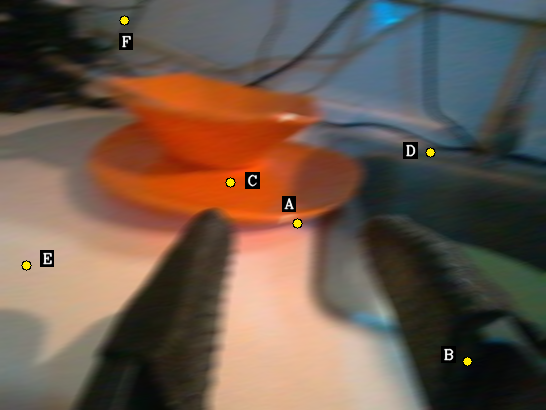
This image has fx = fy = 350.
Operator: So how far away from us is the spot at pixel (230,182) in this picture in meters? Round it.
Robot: 0.30 meters
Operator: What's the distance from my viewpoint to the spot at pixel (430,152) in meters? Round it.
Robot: 0.55 meters
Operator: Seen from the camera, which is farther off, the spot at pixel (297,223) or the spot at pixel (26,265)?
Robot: The spot at pixel (297,223)
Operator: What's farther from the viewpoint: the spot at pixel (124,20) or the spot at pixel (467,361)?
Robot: The spot at pixel (124,20)
